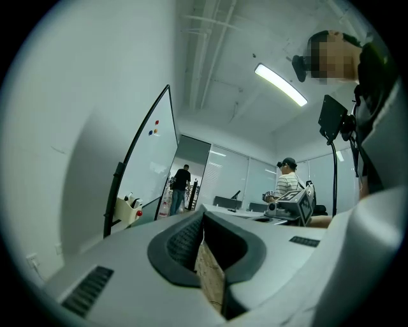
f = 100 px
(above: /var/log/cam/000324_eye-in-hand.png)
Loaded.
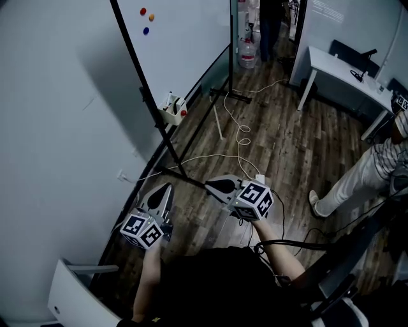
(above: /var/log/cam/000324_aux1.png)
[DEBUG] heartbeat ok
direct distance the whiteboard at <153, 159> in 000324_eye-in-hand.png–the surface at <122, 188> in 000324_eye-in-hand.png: 0.34 metres
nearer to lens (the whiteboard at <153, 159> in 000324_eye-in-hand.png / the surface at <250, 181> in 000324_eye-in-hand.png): the whiteboard at <153, 159> in 000324_eye-in-hand.png
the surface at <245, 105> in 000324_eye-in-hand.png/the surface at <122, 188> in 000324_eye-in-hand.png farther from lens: the surface at <245, 105> in 000324_eye-in-hand.png
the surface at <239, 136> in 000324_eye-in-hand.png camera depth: 2.63 metres
